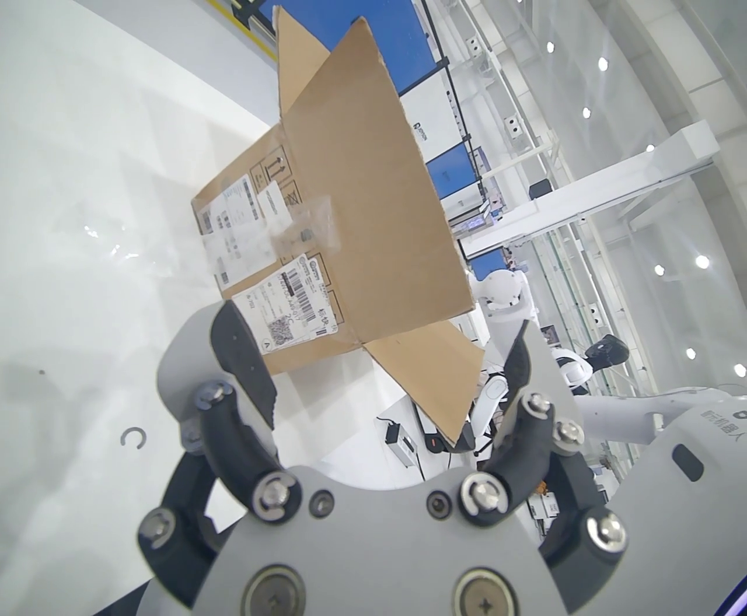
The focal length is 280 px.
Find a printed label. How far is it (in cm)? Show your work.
Position in the image: (286, 311)
Opposite edges: (273, 274), (295, 344)
Span in the image = sqrt((295 - 273)^2 + (344 - 274)^2) = 73 px
Real span: about 7.7 cm
Depth = focal length * real span / span in the image = 280 * 7.7 / 73 = 29.5 cm
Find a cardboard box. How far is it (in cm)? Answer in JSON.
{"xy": [333, 204], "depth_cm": 25.0}
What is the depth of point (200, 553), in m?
0.060
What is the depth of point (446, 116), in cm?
321.7
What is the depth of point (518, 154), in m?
5.577
